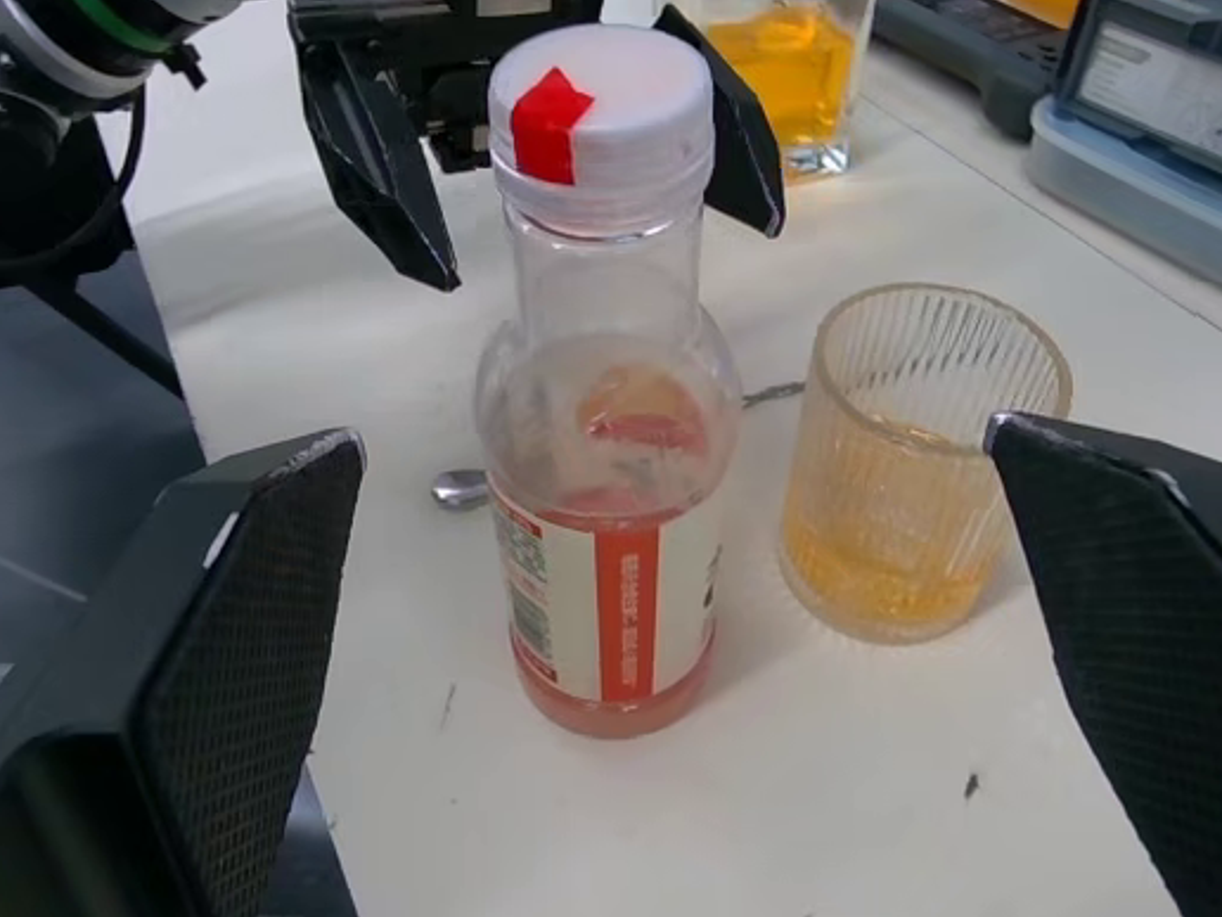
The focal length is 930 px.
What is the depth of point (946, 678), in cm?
28.3
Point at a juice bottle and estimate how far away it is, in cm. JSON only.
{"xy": [607, 396], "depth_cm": 18.3}
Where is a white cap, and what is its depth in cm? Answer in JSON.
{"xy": [607, 100], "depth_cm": 14.6}
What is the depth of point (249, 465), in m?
0.085
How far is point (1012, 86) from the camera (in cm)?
47.2
